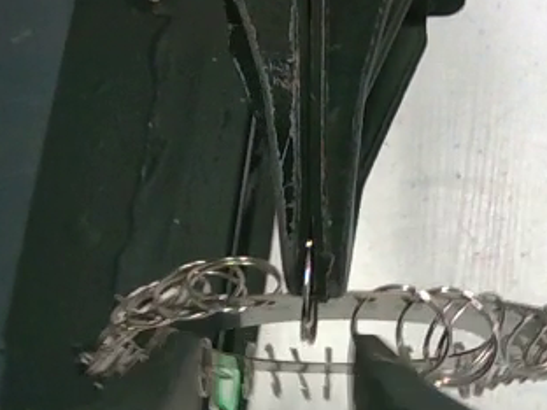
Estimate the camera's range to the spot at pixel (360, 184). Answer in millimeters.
150 millimeters.

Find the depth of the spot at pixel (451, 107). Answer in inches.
17 inches.

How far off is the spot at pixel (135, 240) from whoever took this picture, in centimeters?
43 centimeters.

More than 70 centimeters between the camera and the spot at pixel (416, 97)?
No.

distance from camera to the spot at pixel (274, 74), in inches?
5 inches.

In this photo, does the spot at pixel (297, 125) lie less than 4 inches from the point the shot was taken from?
No.

